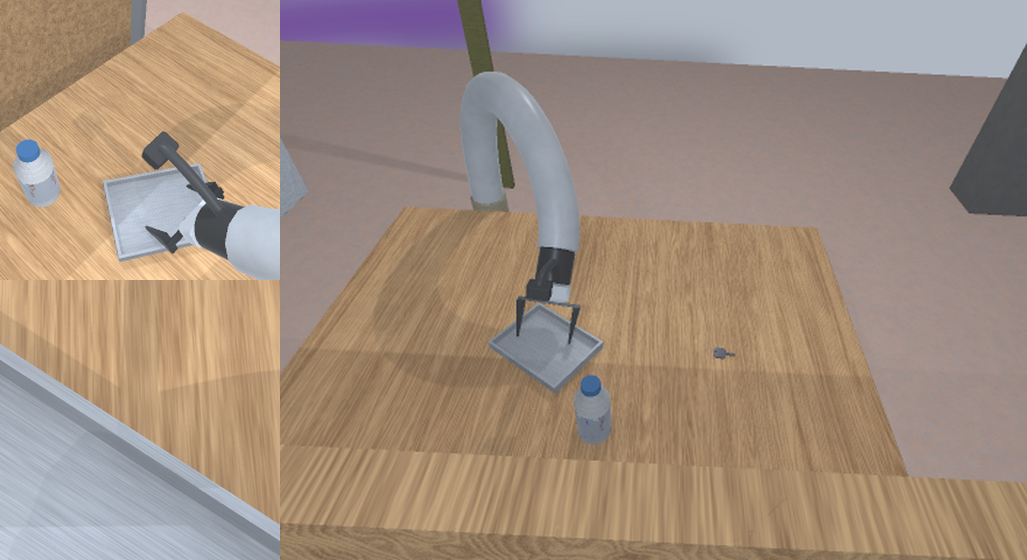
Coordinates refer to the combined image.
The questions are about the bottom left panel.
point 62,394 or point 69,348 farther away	Point 69,348.
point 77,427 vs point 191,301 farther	Point 191,301.
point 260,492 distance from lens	6.7 in.
